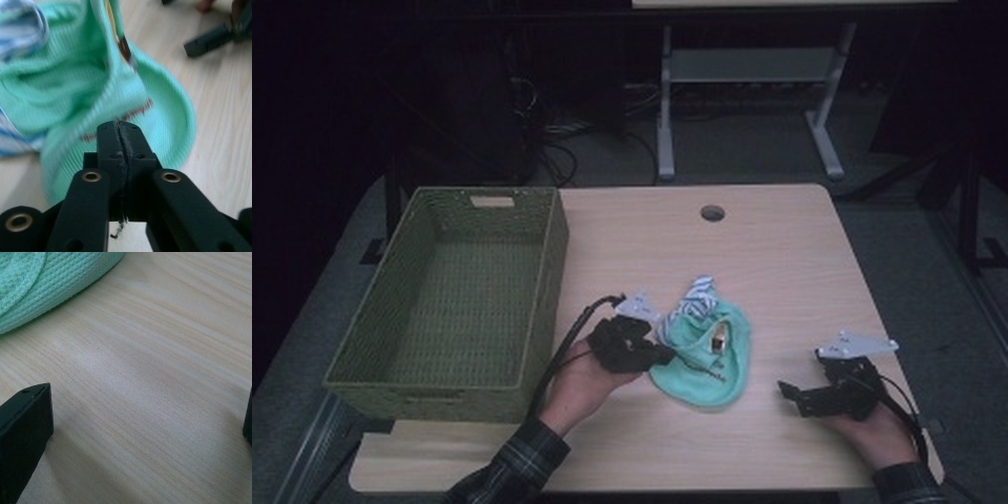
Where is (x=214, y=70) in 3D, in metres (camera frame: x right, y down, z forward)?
(0.092, -0.058, 0.252)

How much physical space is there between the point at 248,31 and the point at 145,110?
0.124 m

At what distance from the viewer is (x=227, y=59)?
0.268 m

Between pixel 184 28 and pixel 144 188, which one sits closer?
pixel 144 188

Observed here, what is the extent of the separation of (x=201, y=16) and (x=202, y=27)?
2.1 centimetres

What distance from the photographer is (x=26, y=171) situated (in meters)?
0.148

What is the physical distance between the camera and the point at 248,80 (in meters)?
0.260

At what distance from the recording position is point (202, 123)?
0.702ft

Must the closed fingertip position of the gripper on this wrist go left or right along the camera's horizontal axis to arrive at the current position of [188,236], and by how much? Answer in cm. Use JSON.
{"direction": "right", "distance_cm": 1.9}

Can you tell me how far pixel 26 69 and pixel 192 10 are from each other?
23.4 centimetres

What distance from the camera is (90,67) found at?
16.5cm

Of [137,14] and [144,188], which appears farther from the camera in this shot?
[137,14]

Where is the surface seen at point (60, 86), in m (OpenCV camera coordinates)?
(-0.048, -0.029, 0.161)

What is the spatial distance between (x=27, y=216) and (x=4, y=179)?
0.103 metres

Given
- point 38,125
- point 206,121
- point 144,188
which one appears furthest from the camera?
point 206,121

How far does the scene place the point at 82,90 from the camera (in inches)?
6.24

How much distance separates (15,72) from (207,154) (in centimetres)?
16.4

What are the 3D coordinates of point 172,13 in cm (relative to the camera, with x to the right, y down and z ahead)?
(5.5, -13.6, 28.2)

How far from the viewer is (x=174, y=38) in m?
0.261

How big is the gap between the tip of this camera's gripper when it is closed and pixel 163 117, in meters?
0.093

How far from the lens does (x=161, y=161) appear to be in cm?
18.2

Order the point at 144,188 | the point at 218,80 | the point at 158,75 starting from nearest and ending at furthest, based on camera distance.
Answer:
the point at 144,188 < the point at 158,75 < the point at 218,80

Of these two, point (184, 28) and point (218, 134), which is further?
point (184, 28)

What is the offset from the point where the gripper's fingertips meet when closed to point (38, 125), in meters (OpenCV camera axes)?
(-0.054, -0.008, 0.033)

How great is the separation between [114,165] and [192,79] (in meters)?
0.186

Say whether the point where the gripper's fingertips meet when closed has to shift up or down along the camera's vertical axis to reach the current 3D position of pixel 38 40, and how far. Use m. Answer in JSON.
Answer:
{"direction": "up", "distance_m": 0.069}

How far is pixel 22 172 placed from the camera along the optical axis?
0.147 m
